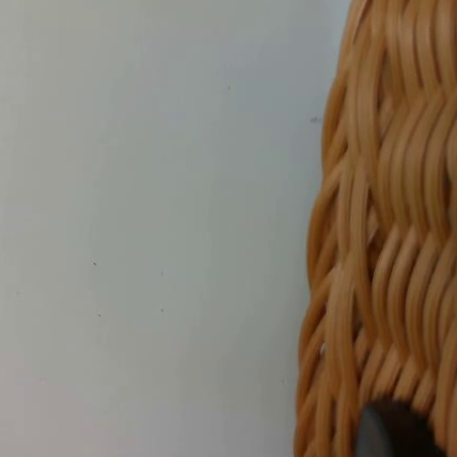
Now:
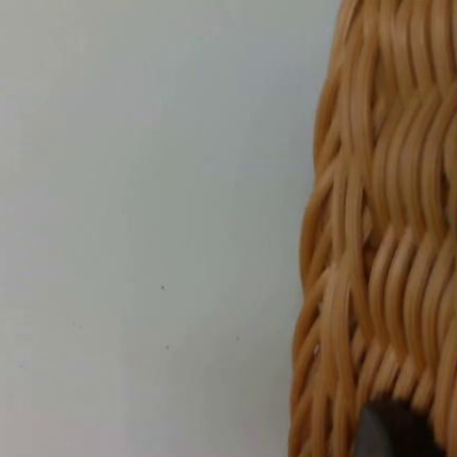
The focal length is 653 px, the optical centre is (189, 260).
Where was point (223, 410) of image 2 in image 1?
[150, 366]
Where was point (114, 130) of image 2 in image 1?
[47, 126]
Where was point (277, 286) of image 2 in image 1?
[193, 260]
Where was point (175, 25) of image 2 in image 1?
[96, 41]
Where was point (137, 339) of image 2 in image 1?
[71, 302]
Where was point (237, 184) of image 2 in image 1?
[154, 172]
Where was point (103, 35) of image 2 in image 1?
[35, 49]
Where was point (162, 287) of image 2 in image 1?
[92, 258]
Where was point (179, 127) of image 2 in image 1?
[102, 124]
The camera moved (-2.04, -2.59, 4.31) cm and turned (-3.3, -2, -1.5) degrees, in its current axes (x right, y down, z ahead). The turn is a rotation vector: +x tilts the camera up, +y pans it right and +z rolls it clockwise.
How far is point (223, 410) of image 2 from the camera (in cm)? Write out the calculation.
Match in image 1: (150, 366)
Lens distortion: small
Corrected for the turn = (150, 366) rotated by (3.3, 2, 1.5) degrees = (171, 327)
Disparity in y = 327 − 410 = -83 px
Pixels from centre = 327 − 260 = 67 px
Depth = (focal length × move down − pixels from centre × move ahead) / disparity = (653 × (-2.59) − 67 × 4.31) / (-83) = (-1691.27 − 288.77) / (-83) = -1980.04 / (-83) = 23.9 cm
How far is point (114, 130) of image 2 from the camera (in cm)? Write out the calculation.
Match in image 1: (47, 126)
Lens distortion: small
Corrected for the turn = (47, 126) rotated by (3.3, 2, 1.5) degrees = (73, 84)
Disparity in y = 84 − 130 = -46 px
Pixels from centre = 84 − 260 = -176 px
Depth = (focal length × move down − pixels from centre × move ahead) / disparity = (653 × (-2.59) − (-176) × 4.31) / (-46) = (-1691.27 − (-758.56)) / (-46) = -932.71 / (-46) = 20.3 cm
